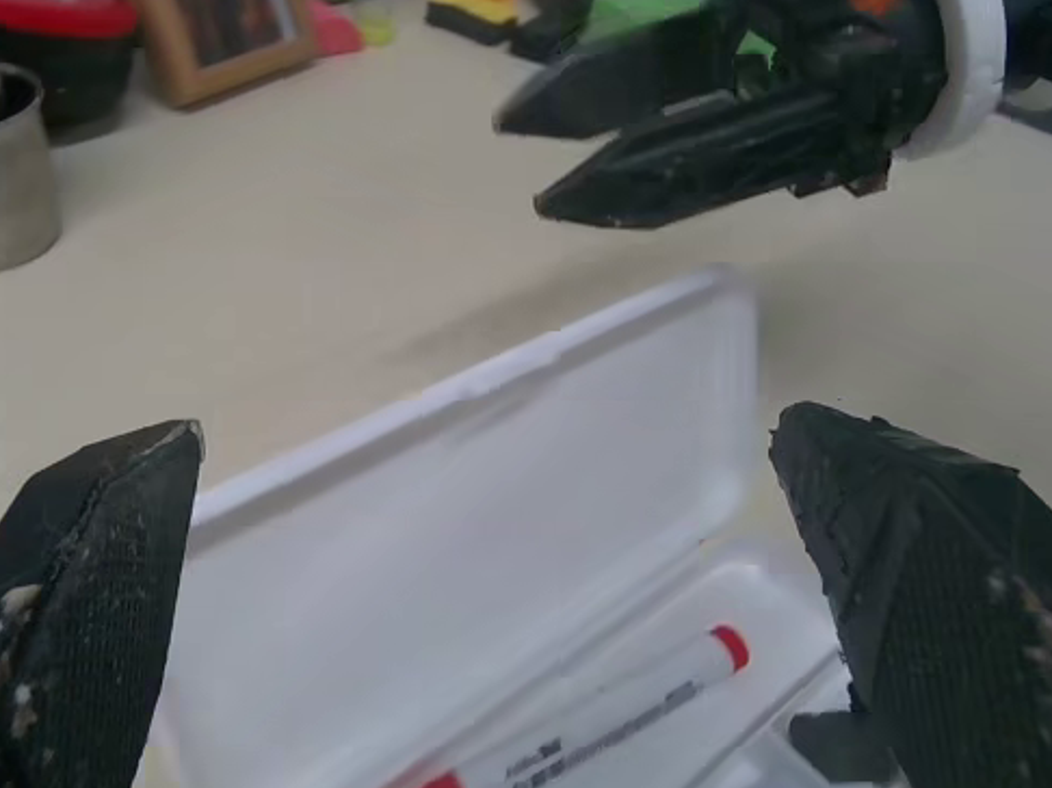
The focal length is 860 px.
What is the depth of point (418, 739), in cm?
22.4
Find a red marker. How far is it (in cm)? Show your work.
Location: (531, 765)
Edges: (531, 732), (559, 783)
Span in pixels = sqrt((559 - 531)^2 + (783 - 732)^2) = 58 px
True span ≈ 1.5 cm
Distance from the camera = focal length * true span / span in pixels = 860 * 1.5 / 58 = 22.2 cm
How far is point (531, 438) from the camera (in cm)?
22.3
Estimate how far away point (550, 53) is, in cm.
63.9
